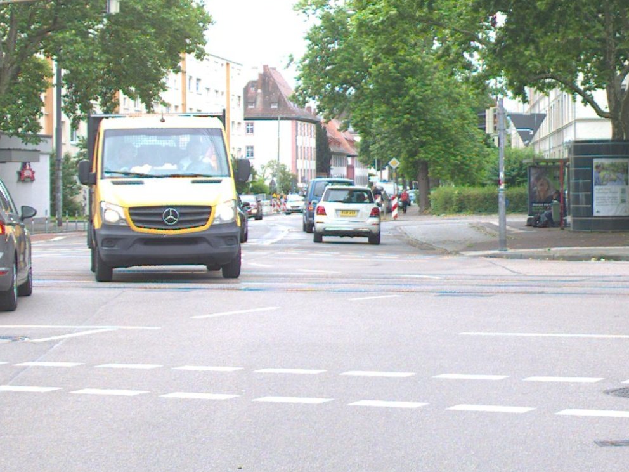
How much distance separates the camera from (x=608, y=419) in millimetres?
13309

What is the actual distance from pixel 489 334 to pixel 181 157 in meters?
13.0

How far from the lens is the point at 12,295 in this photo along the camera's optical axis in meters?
23.5

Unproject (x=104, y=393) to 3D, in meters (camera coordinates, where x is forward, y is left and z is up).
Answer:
(15.00, 1.44, -1.07)

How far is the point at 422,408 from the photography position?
1392 centimetres

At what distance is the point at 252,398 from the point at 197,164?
17528 mm

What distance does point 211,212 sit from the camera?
29087 millimetres

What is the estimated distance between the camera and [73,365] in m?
17.3

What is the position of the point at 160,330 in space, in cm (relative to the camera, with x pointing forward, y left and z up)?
(2065, 146, -89)

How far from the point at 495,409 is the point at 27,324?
9.01m

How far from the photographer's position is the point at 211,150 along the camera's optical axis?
1211 inches

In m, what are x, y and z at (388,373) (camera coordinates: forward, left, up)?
(16.27, -0.55, -1.02)

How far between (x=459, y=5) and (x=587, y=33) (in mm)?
4604

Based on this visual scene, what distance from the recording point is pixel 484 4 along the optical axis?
66837mm

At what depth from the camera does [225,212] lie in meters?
29.1

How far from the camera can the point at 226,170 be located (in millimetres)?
29808
